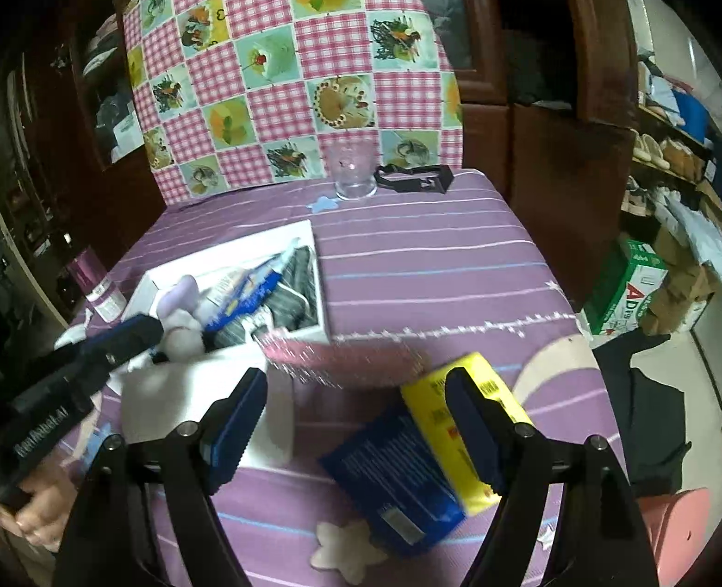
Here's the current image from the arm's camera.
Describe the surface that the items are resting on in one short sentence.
The items are on a table covered with a purple striped cloth decorated with stars.
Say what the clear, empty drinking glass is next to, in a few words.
a black strap
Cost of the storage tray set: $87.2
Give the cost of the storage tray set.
$87.2
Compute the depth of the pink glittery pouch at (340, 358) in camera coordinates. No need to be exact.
15 centimeters.
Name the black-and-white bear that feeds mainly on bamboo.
the giant panda
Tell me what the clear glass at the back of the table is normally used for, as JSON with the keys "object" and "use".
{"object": "clear glass", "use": "holding drinks"}
